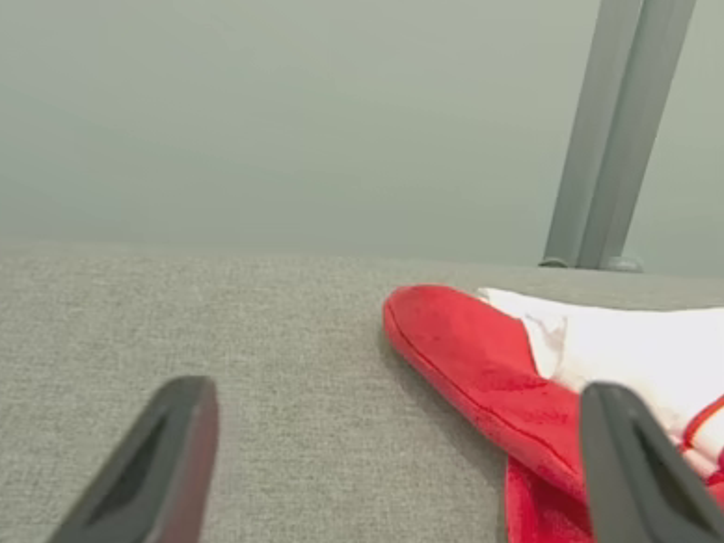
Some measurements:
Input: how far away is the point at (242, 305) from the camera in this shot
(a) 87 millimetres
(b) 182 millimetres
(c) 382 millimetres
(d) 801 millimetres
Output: (c) 382 millimetres
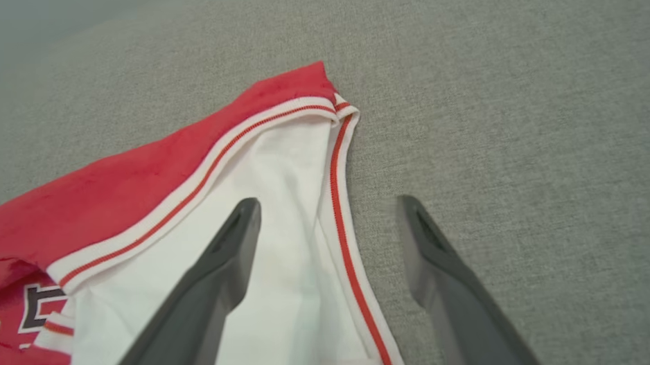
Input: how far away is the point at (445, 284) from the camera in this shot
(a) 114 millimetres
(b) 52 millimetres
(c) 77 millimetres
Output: (c) 77 millimetres
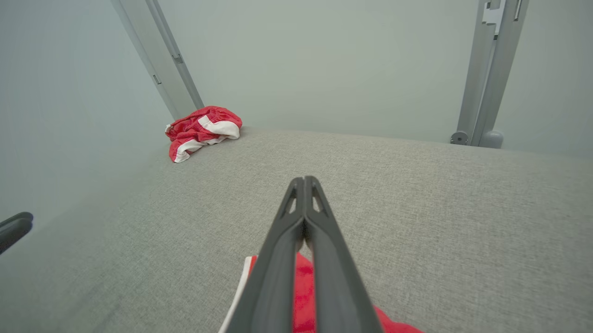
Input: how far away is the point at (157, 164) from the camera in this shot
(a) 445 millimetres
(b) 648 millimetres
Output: (a) 445 millimetres
